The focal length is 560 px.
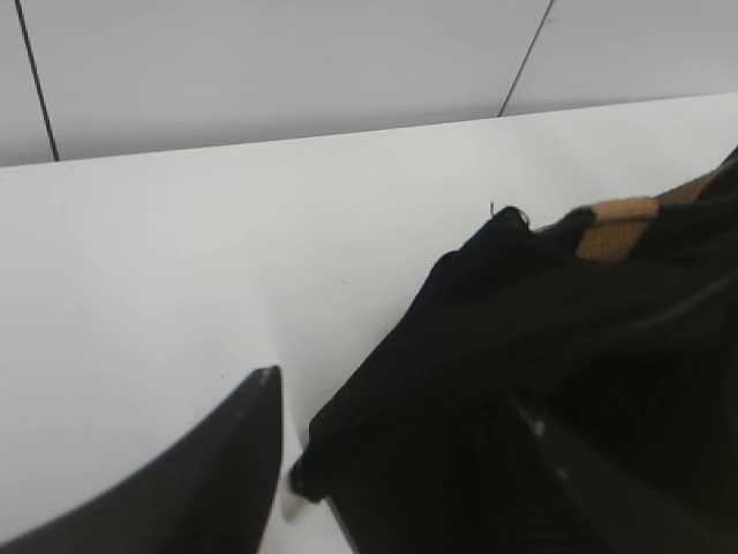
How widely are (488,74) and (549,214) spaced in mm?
133

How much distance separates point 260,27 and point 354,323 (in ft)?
0.666

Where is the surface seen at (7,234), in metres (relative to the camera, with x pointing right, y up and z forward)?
(-0.211, 0.015, 0.330)

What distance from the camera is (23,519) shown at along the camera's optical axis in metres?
0.243

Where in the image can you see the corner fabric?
(554, 324)

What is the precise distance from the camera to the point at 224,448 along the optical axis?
0.084m

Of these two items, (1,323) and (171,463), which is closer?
(171,463)

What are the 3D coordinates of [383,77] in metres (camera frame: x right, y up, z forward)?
(0.009, 0.144, 0.447)

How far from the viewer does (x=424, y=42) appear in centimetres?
43.5

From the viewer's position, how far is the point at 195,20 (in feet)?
1.161

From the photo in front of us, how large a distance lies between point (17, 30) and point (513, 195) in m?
0.361

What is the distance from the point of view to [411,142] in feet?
1.602

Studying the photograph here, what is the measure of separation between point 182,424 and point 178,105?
221 mm

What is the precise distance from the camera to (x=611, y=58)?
0.544m

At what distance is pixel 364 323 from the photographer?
0.356 m

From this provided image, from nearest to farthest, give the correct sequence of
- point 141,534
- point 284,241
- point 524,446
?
point 141,534 → point 524,446 → point 284,241

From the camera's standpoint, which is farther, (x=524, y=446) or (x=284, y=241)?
(x=284, y=241)

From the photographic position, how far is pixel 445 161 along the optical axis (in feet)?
1.586
